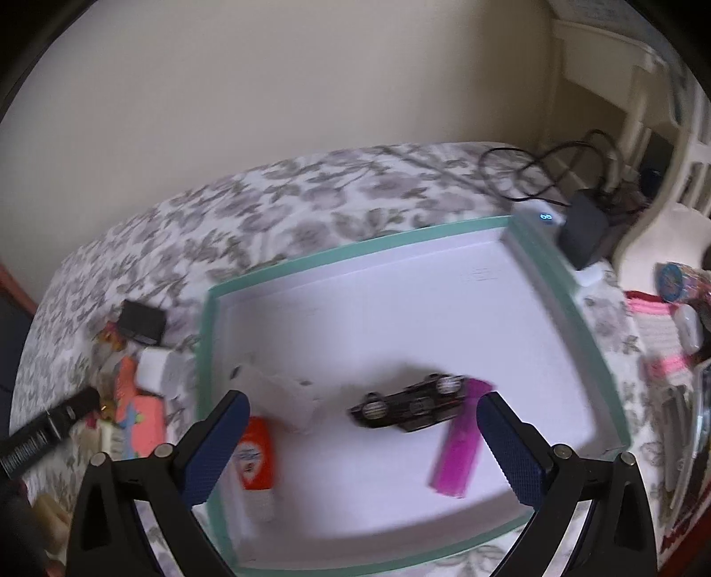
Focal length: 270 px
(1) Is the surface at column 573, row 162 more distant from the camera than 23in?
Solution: no
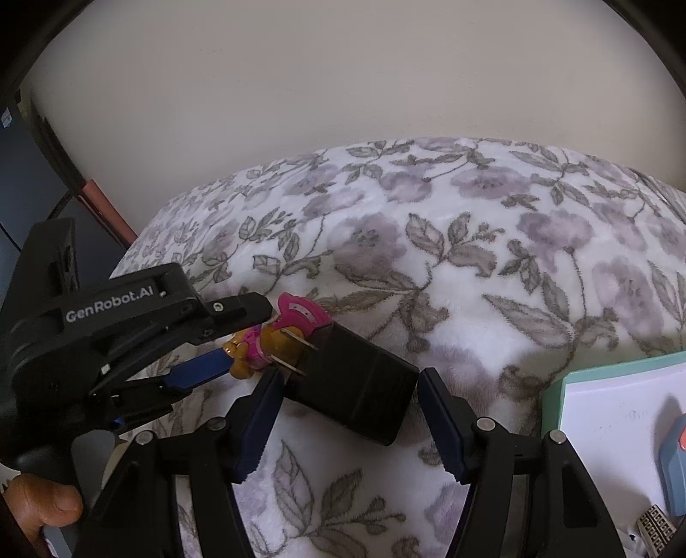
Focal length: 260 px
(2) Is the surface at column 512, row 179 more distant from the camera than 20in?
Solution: no
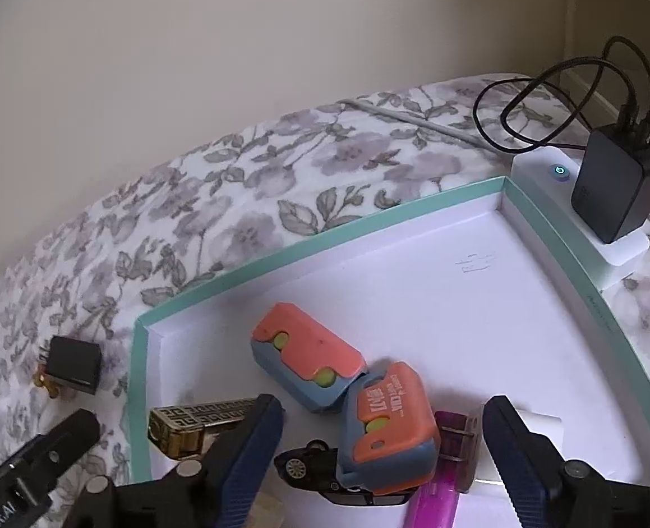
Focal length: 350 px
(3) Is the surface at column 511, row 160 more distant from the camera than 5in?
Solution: yes
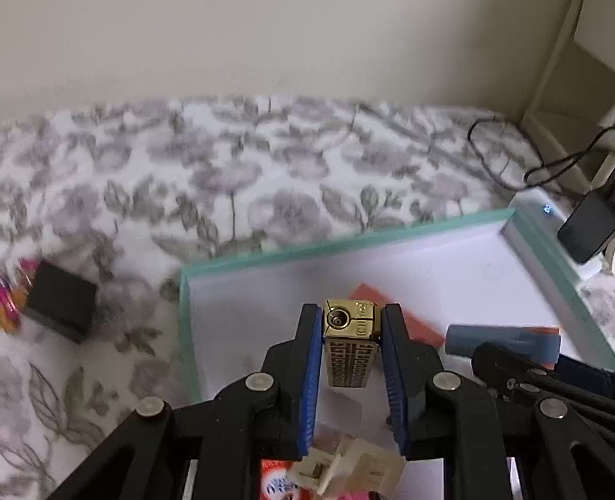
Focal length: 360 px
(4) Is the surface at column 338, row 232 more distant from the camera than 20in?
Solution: no
